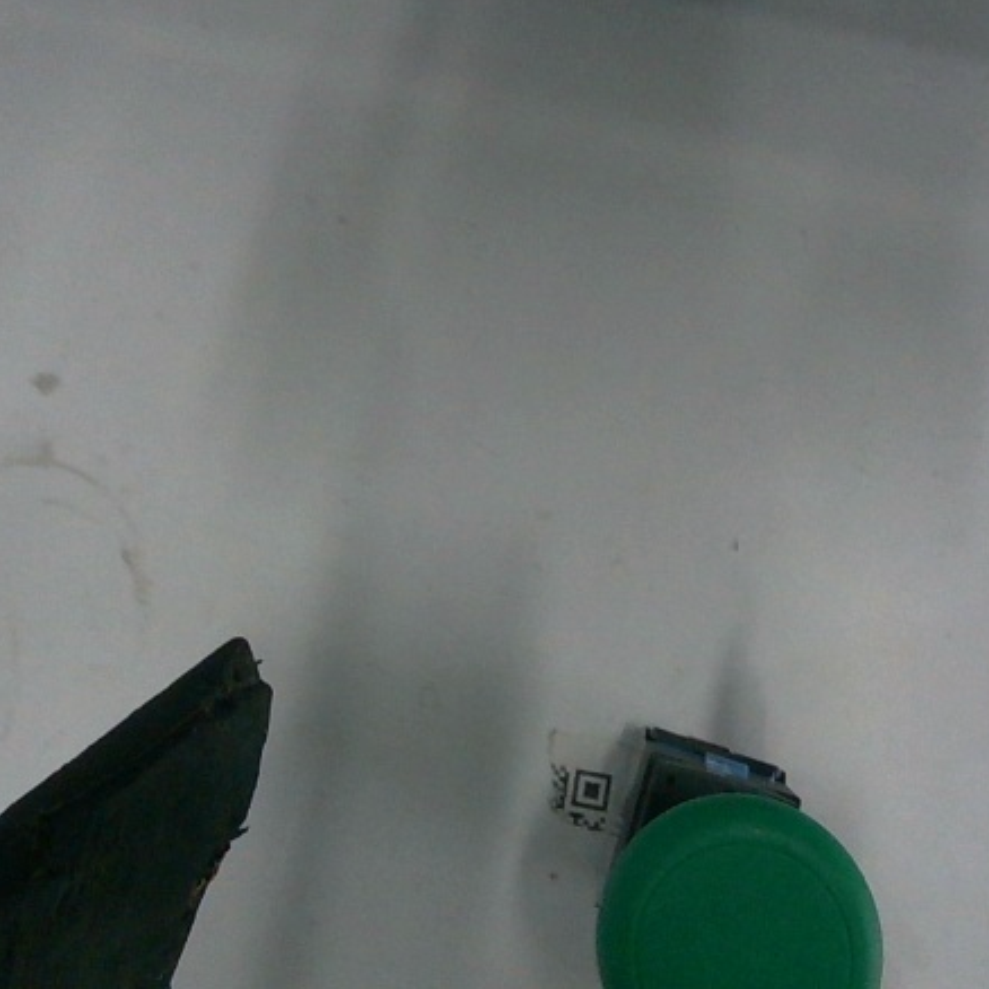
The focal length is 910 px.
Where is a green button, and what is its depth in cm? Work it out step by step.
Position in the image: (732, 893)
Opposite edges: (606, 891), (868, 891)
Size in the image = 868 − 606 = 262 px
Real size ≈ 3.3 cm
Distance = focal length × real size ÷ size in the image = 910 × 3.3 ÷ 262 = 11.5 cm
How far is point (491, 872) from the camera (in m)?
0.186
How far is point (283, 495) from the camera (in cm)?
20.3
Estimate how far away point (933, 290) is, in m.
0.208
